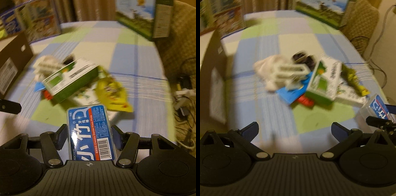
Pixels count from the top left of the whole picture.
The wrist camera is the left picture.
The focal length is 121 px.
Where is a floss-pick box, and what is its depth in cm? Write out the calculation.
Pixel: (89, 131)
Edges: (68, 135), (109, 132)
Apparent size = √((109 − 68)² + (135 − 132)²) = 41 px
True size ≈ 4.4 cm
Depth = focal length × true size / apparent size = 121 × 4.4 / 41 = 13.0 cm
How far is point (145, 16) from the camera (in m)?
0.35
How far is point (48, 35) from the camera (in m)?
0.52
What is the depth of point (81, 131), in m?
0.13
